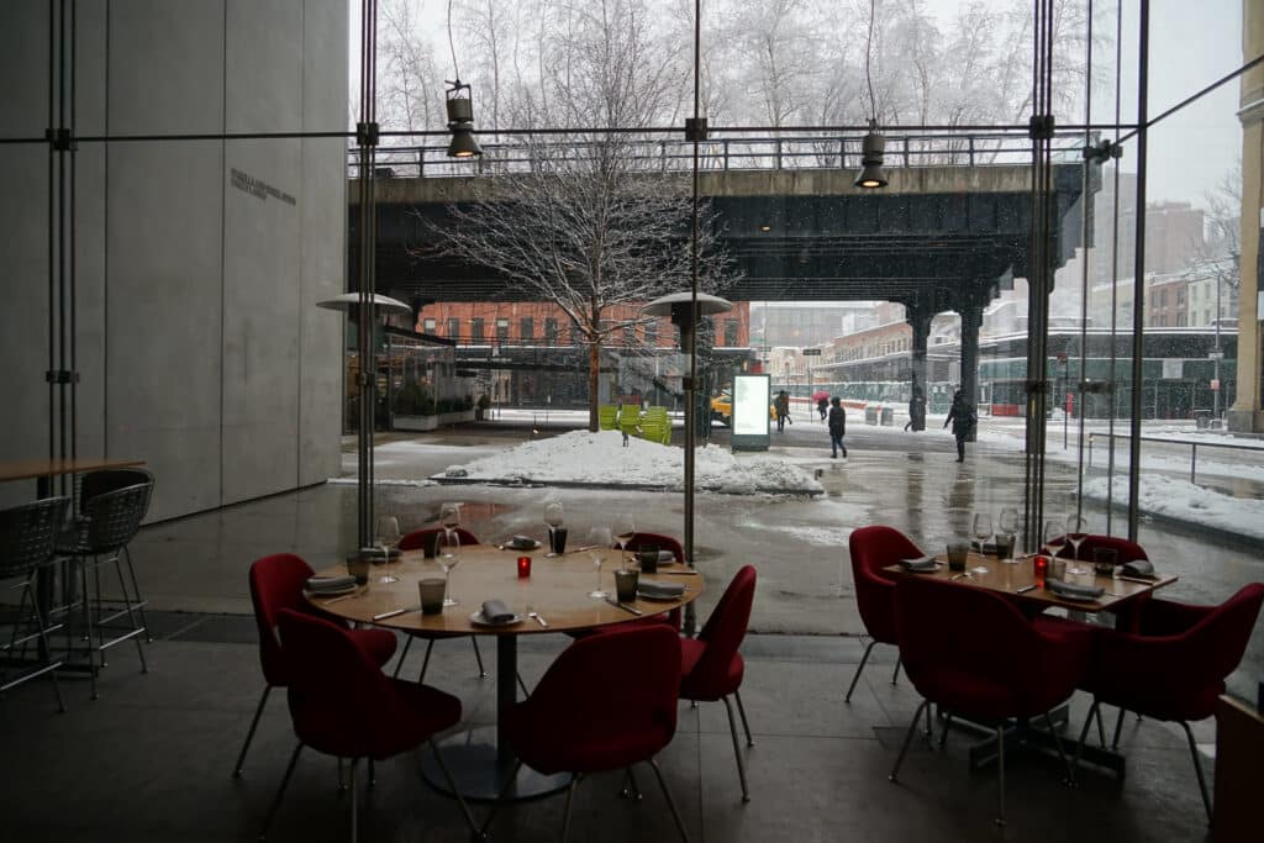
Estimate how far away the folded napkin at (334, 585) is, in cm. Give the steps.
Endpoints: (306, 585), (357, 584)
Physical size ~ 19.1 cm
Apparent size = sqrt((357 - 306)**2 + (585 - 584)**2) = 51 px
Focal length ~ 770 px
Depth = focal length * physical size / apparent size = 770 * 19.1 / 51 = 288.4 cm
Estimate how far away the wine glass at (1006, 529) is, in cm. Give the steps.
Endpoints: (1008, 507), (1003, 558)
Physical size ~ 26.9 cm
Apparent size = sqrt((1008 - 1003)**2 + (558 - 507)**2) = 51 px
Depth = focal length * physical size / apparent size = 770 * 26.9 / 51 = 406.1 cm
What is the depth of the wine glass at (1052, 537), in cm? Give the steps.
Endpoints: (1058, 518), (1054, 557)
Physical size ~ 20.2 cm
Apparent size = sqrt((1058 - 1054)**2 + (557 - 518)**2) = 39 px
Depth = focal length * physical size / apparent size = 770 * 20.2 / 39 = 398.8 cm
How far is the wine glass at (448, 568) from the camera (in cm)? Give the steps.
Endpoints: (453, 527), (445, 605)
Physical size ~ 36.3 cm
Apparent size = sqrt((453 - 445)**2 + (605 - 527)**2) = 78 px
Depth = focal length * physical size / apparent size = 770 * 36.3 / 78 = 358.3 cm
